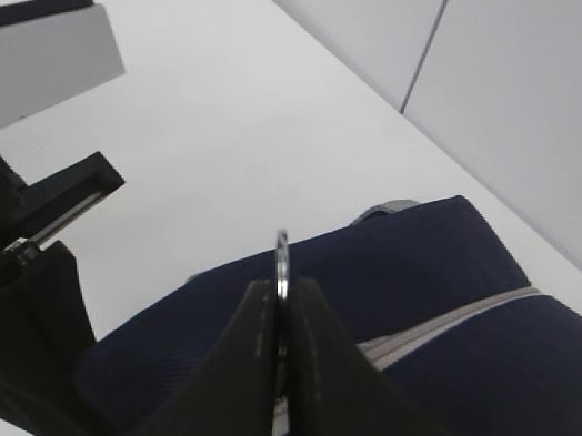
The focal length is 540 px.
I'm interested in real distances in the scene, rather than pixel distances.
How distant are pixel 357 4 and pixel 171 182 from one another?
314mm

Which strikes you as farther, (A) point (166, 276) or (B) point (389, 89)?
(B) point (389, 89)

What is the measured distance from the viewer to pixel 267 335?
0.092 metres

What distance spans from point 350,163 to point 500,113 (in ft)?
0.513

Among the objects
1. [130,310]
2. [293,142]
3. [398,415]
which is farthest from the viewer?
[293,142]

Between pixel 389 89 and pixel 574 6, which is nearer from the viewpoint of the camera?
pixel 574 6

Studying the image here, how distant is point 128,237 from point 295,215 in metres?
0.157

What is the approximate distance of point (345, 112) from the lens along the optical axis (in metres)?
0.638

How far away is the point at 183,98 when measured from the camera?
61.7 cm

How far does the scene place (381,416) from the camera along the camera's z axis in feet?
0.231

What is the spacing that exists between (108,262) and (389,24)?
1.311ft

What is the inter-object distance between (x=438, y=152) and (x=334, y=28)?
0.712ft

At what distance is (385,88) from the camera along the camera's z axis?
658mm

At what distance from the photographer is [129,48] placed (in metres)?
0.661

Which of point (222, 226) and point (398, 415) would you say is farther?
point (222, 226)

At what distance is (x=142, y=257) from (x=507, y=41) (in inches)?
15.20

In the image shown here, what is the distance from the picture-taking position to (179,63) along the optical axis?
65.5 centimetres

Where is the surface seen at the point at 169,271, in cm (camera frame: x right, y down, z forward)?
(-10.5, 4.6, 47.1)

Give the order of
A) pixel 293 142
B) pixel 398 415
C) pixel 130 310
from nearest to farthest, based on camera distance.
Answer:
pixel 398 415 < pixel 130 310 < pixel 293 142

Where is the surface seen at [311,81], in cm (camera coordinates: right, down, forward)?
(2.5, -16.9, 66.9)

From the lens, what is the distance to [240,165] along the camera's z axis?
1.844 ft

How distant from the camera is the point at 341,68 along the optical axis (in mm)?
694

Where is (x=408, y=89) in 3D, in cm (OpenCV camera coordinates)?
(13.6, -14.9, 63.0)
